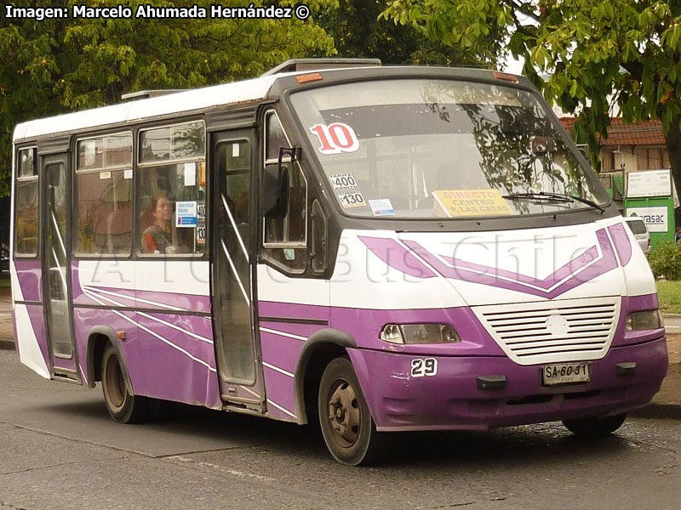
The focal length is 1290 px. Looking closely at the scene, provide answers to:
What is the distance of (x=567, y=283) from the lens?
25.6 feet

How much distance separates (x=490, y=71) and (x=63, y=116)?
463 centimetres

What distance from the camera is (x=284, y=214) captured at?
28.1 feet

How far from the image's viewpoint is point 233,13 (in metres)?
27.2

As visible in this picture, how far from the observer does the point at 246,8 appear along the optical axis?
2725 cm

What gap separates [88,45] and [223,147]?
680 inches

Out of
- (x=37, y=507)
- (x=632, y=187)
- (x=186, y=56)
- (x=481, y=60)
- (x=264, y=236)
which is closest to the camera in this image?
(x=37, y=507)

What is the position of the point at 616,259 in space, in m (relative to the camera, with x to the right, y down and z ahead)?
(1.74, 0.03, 8.16)

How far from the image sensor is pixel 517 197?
8.38 m

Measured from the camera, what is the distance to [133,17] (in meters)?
25.9

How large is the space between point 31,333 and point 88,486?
16.7 ft

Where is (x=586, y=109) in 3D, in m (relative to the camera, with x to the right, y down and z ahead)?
(2.18, -1.29, 11.46)

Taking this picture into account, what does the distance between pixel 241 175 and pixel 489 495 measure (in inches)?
129

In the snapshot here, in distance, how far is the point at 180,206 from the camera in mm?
10023

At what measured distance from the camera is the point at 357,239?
7.94 m

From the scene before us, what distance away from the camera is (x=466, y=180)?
27.5 ft

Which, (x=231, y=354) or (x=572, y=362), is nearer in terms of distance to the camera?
(x=572, y=362)

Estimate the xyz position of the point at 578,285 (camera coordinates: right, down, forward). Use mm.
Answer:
(1437, 183, 7816)

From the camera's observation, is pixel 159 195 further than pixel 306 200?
Yes

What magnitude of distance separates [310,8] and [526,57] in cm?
1824

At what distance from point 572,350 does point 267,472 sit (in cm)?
206

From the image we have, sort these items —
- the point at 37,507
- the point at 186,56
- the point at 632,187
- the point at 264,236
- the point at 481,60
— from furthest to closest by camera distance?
the point at 632,187 > the point at 481,60 > the point at 186,56 > the point at 264,236 > the point at 37,507

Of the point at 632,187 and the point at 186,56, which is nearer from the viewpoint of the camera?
the point at 186,56
